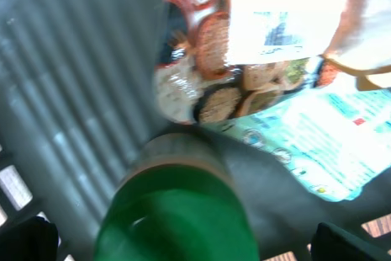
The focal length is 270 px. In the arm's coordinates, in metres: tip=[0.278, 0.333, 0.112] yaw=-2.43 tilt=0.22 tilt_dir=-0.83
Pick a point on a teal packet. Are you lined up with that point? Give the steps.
Teal packet: at (349, 137)
Going straight down, the gripper lands at: (178, 227)
Error right in the picture: about 0.091 m
Error up in the picture: about 0.022 m
Picture right, in the arm's axes = (cos(yaw), sin(yaw)) = (cos(-2.43), sin(-2.43)) = (-0.757, -0.653)
Picture up, in the arm's axes = (-sin(yaw), cos(yaw)) = (0.653, -0.757)
Move = error right * picture right + error up * picture up = 0.091 * (-0.757, -0.653) + 0.022 * (0.653, -0.757) = (-0.055, -0.076) m
New position = tip + move = (0.278, 0.333) + (-0.055, -0.076) = (0.223, 0.257) m
Length of the move = sqrt((-0.055)^2 + (-0.076)^2) = 0.094 m
Lined up (within 0.02 m)? 0.094 >= 0.02, so no
